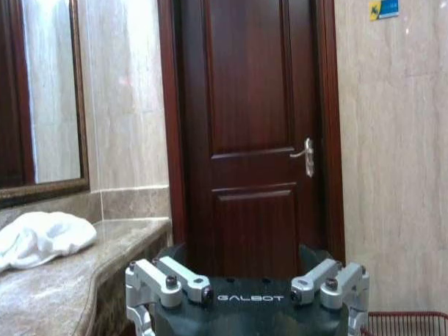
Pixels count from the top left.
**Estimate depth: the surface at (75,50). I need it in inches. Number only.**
45

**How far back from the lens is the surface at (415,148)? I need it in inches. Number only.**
43

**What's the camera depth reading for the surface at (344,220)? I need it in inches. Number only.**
45

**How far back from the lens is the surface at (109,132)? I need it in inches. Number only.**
50

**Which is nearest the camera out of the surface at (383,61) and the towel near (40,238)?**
towel near (40,238)

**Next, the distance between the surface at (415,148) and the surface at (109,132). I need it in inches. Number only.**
59

